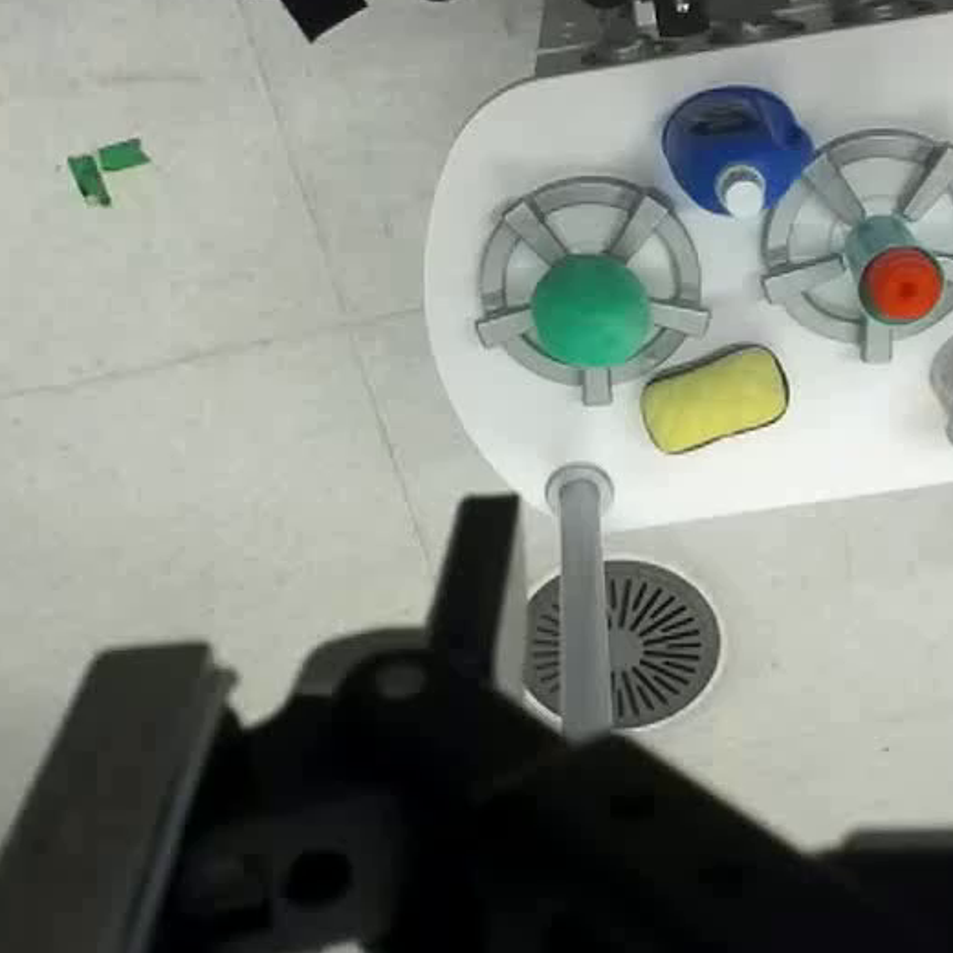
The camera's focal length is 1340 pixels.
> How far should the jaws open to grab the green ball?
68 mm
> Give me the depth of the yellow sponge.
831 mm
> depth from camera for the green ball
779 mm
